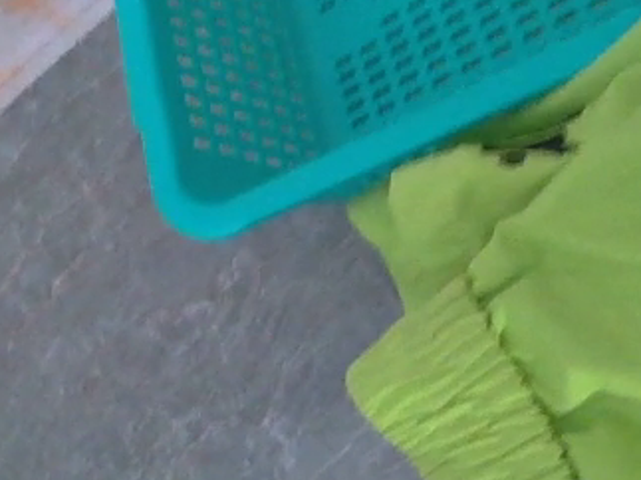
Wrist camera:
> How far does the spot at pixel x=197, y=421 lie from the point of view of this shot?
404 millimetres.
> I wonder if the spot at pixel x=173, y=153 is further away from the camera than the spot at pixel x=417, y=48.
Nope.
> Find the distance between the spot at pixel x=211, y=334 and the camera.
412 millimetres.
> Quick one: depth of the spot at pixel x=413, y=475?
337 millimetres.
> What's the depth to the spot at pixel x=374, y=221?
273 millimetres.
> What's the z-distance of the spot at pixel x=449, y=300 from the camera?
216 millimetres.
